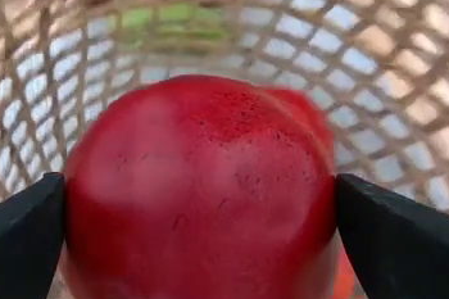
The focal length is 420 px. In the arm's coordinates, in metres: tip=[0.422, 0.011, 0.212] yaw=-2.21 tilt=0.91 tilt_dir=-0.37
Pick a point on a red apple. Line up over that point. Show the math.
Red apple: pixel (202, 204)
Where the gripper would land: (207, 188)
Error right in the picture ~ 0.002 m
Error up in the picture ~ -0.010 m
Picture right, in the arm's axes = (cos(yaw), sin(yaw)) = (cos(-2.21), sin(-2.21)) = (-0.597, -0.803)
Picture up, in the arm's axes = (-sin(yaw), cos(yaw)) = (0.803, -0.597)
Move = error right * picture right + error up * picture up = 0.002 * (-0.597, -0.803) + (-0.010) * (0.803, -0.597) = (-0.009, 0.004) m
Goal = tip + move = (0.422, 0.011) + (-0.009, 0.004) = (0.413, 0.015) m
Distance to move = sqrt((-0.009)**2 + 0.004**2) = 0.010 m
Lined up already (within 0.02 m)? 0.010 < 0.02, so yes
